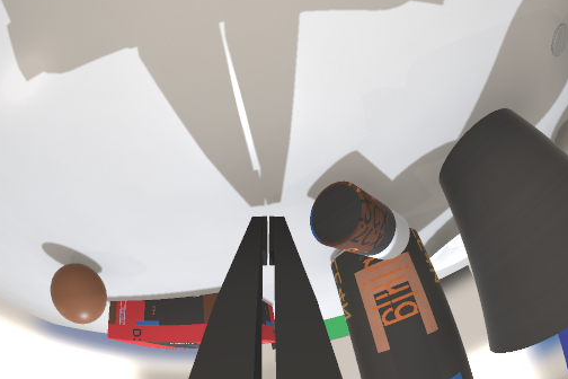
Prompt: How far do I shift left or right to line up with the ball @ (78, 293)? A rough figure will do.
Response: Something like 12 centimetres to the left.

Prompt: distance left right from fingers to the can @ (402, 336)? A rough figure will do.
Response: Just about 7 centimetres to the right.

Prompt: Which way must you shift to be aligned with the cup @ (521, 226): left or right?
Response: For the cup @ (521, 226), it's right.

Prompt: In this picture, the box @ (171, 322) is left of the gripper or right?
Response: Left, judging by the image.

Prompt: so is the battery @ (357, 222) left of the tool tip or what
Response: No.

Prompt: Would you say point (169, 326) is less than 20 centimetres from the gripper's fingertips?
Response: Yes.

